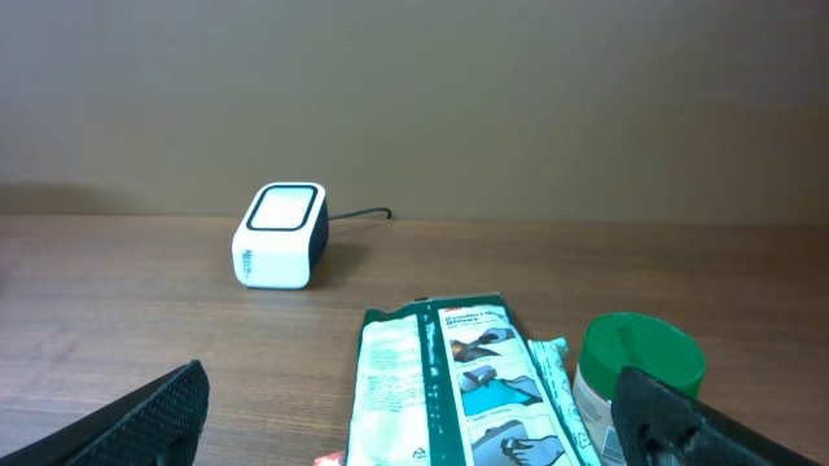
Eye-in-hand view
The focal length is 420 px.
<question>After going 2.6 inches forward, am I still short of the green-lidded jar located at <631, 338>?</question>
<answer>Yes.</answer>
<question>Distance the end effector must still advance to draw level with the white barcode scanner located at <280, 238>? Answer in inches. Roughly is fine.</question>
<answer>13 inches.</answer>
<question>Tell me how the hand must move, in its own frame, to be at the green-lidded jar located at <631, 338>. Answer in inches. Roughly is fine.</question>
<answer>5 inches right, 4 inches down, 5 inches forward.</answer>
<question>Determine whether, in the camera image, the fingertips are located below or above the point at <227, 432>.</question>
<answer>Above.</answer>
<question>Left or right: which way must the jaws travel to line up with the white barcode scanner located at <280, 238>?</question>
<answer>Left.</answer>
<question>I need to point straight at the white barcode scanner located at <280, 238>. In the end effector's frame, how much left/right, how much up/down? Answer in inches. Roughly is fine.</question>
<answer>6 inches left, 5 inches down.</answer>
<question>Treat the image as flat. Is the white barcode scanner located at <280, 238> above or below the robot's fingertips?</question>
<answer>Above.</answer>
